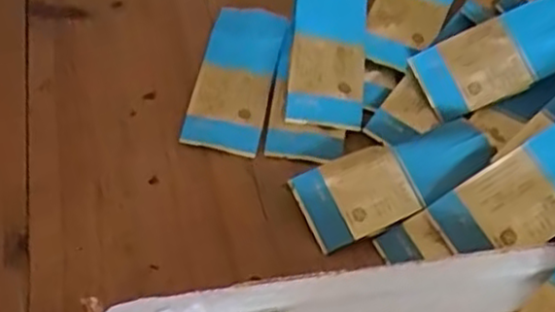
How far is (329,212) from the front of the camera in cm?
46.0

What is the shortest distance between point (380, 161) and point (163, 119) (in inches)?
6.33

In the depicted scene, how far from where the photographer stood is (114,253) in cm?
44.2

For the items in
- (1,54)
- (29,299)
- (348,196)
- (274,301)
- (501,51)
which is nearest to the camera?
(274,301)

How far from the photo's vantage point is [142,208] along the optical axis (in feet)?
1.533

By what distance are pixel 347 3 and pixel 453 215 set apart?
0.199 m

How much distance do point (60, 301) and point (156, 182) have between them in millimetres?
106

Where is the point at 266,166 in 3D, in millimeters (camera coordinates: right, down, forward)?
(-8, 8, 501)

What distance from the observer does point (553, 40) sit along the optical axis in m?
0.511

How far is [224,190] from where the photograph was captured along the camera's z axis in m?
0.485

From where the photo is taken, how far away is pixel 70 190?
0.463 metres

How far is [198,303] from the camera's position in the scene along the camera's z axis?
1.193ft

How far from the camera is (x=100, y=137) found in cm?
49.1

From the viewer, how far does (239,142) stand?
0.504m

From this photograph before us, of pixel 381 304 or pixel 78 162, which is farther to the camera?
pixel 78 162

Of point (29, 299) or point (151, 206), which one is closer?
point (29, 299)

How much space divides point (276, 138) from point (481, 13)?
18.5 centimetres

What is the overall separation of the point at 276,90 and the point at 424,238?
15.5 centimetres

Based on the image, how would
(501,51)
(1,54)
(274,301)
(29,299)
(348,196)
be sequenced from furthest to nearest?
1. (1,54)
2. (501,51)
3. (348,196)
4. (29,299)
5. (274,301)

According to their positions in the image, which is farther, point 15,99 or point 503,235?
point 15,99

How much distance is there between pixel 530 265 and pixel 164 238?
218 millimetres

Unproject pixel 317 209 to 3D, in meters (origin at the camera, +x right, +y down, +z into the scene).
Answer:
(0.025, 0.034, 0.461)

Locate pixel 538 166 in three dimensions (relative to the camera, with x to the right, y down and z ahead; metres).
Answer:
(0.153, 0.006, 0.430)
